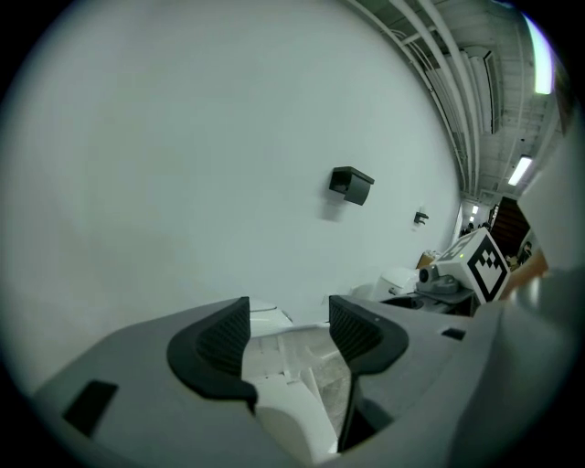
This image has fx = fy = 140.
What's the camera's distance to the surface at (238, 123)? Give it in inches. 15.3 inches
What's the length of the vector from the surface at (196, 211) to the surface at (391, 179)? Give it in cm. 109.9 centimetres
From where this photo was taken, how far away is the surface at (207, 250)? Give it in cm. 48.5 centimetres
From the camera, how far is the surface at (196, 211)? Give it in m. 0.430 metres
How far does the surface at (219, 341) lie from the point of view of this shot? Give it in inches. 2.1 inches
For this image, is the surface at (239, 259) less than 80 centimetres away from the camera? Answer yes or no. Yes
